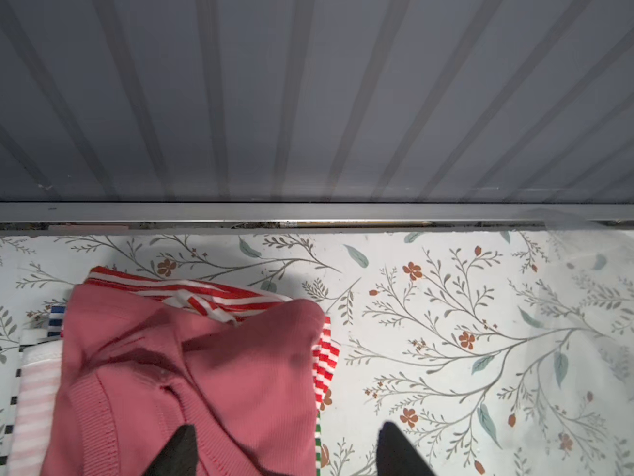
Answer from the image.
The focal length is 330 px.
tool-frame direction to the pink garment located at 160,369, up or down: Down.
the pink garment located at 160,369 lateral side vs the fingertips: Left.
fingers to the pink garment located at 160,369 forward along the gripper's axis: 86 mm.
